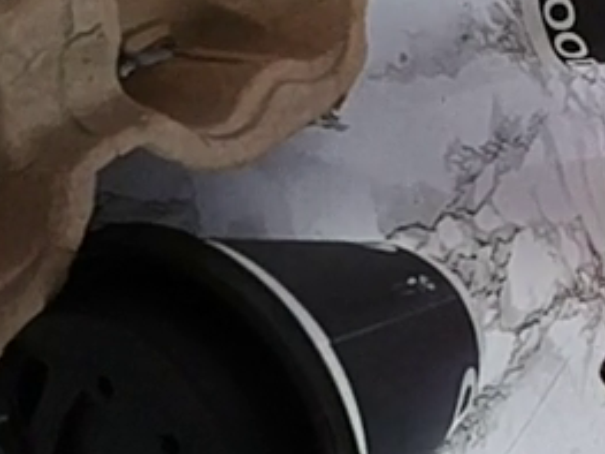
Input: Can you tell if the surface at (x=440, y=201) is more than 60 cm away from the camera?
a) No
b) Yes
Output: a)
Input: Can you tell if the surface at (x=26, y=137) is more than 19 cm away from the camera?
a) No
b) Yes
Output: a)
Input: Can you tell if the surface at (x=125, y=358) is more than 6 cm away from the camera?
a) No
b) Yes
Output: b)
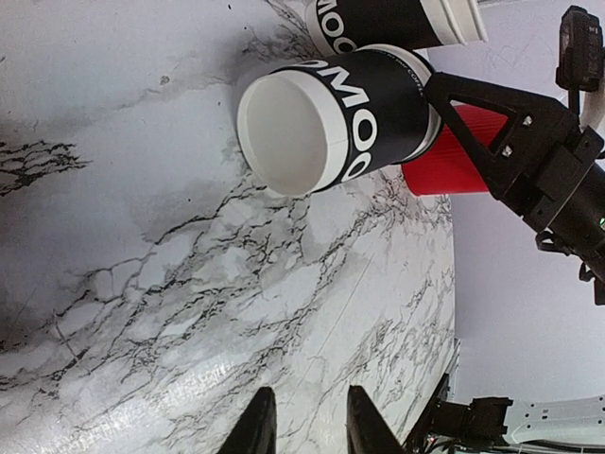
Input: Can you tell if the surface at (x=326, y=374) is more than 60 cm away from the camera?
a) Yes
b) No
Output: b)
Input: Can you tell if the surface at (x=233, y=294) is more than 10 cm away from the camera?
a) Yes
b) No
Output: a)
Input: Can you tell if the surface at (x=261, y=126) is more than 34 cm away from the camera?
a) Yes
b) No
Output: b)
